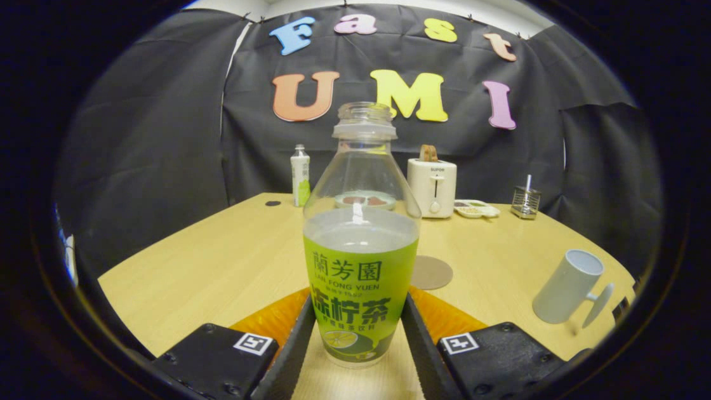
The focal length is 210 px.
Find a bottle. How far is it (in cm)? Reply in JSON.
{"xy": [362, 211], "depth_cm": 9.1}
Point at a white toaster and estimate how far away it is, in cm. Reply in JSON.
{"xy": [430, 175], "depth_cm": 48.7}
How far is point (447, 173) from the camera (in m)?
0.481
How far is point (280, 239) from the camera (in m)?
0.389
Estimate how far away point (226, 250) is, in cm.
31.8
